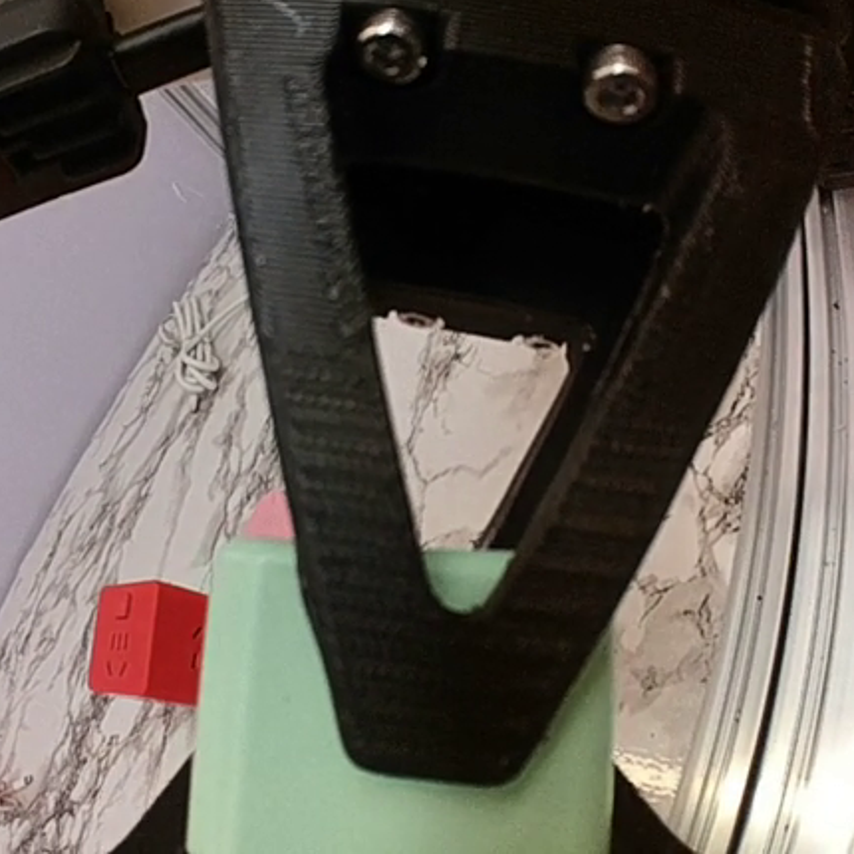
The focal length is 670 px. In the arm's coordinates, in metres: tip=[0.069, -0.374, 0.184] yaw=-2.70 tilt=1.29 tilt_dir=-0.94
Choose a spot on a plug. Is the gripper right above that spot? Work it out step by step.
Plug: at (263, 737)
Where the gripper would land: (670, 824)
Error right in the picture ≈ 0.016 m (measured parallel to the ground, though from here the point appears left of the landing spot)
Error up in the picture ≈ -0.014 m (measured parallel to the ground, though from here the point appears above the landing spot)
Picture right, in the arm's axes = (cos(yaw), sin(yaw)) = (cos(-2.70), sin(-2.70)) = (-0.904, -0.427)
Picture up, in the arm's axes = (-sin(yaw), cos(yaw)) = (0.427, -0.904)
Move = error right · picture right + error up · picture up = 0.016 · (-0.904, -0.427) + (-0.014) · (0.427, -0.904) = (-0.020, 0.006) m
New position = tip + move = (0.069, -0.374) + (-0.020, 0.006) = (0.049, -0.368) m
Length of the move = √((-0.020)² + 0.006²) = 0.021 m
Lined up (within 0.02 m)? 0.021 ≥ 0.02, so no
